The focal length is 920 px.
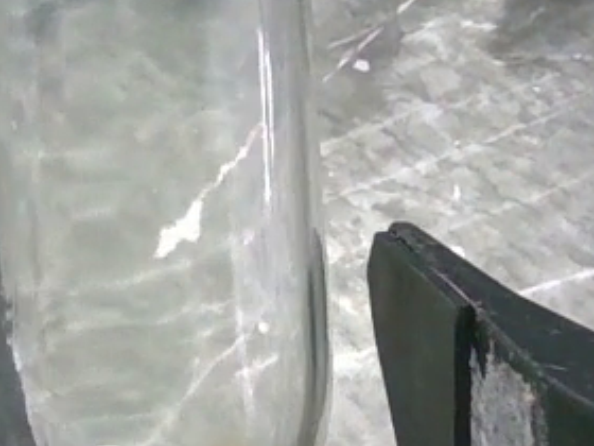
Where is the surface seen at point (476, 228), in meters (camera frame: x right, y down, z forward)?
(0.081, 0.001, 0.438)

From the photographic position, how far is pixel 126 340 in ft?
0.34

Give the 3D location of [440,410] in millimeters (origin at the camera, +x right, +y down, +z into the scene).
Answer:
(16, 21, 109)

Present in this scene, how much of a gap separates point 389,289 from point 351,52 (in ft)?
1.19

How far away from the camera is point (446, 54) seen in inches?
18.40

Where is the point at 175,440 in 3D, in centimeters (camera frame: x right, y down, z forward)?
(-1.4, 2.4, 10.5)

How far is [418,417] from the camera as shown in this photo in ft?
0.39

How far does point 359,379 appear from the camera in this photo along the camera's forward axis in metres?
0.44

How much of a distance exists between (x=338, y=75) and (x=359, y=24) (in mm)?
31

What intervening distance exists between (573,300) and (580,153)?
0.220ft

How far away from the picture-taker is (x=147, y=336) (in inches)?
4.17

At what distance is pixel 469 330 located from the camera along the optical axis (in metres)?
0.10

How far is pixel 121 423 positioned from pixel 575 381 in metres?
0.05

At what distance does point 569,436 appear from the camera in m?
0.07

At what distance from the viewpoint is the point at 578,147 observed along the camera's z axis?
43.2 cm

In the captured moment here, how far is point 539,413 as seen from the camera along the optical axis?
0.08m
